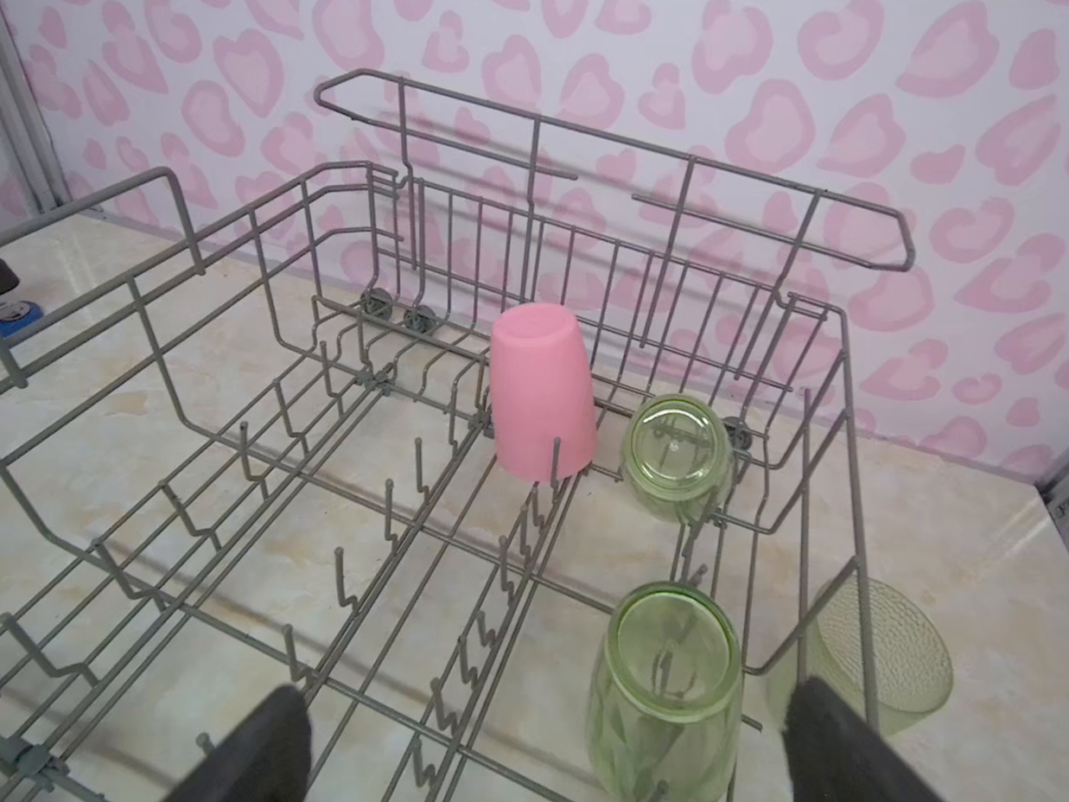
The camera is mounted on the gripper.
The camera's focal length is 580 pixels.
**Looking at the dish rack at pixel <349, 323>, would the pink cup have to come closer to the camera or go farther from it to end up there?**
farther

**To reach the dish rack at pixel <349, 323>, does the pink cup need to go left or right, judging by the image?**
left

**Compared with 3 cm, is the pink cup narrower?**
no

